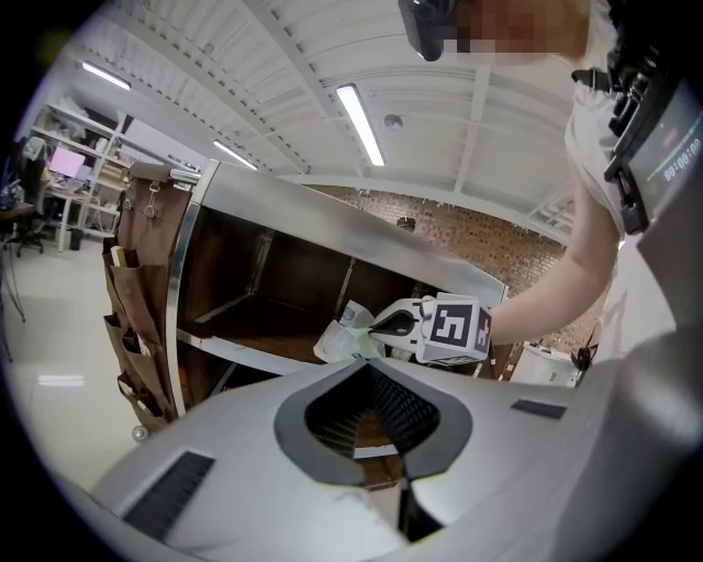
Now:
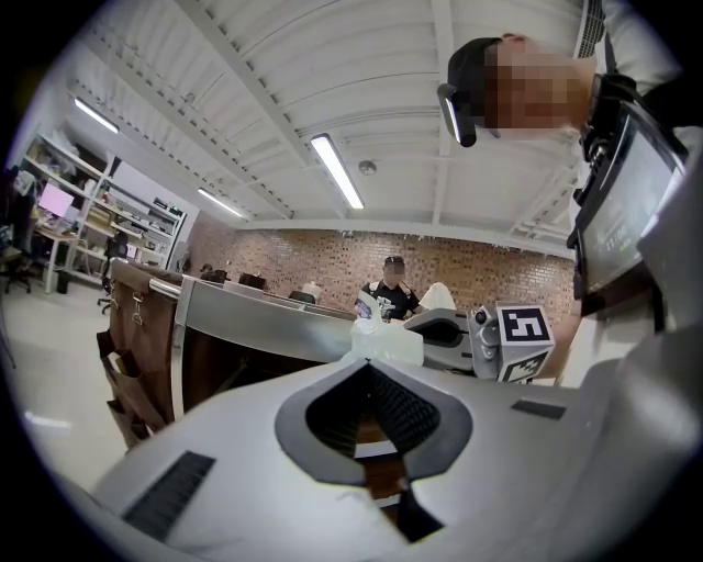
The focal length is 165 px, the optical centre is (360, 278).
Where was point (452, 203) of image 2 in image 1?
[476, 173]
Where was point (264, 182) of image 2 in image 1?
[282, 134]
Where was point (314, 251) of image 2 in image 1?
hidden
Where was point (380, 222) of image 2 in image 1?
[400, 183]
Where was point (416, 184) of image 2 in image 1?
[442, 148]
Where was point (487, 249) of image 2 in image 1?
[505, 227]
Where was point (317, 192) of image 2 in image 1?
[337, 147]
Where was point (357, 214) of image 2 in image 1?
[377, 173]
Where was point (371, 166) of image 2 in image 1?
[398, 121]
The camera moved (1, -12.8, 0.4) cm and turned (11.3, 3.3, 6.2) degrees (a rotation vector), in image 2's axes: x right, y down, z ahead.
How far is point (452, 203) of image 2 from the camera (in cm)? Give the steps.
Match in image 1: (476, 173)
Lens distortion: too large to triangulate
Depth by eye ≈ 210.4 cm
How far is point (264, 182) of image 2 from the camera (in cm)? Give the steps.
Match in image 1: (282, 134)
Lens distortion: too large to triangulate
Depth by eye ≈ 250.4 cm
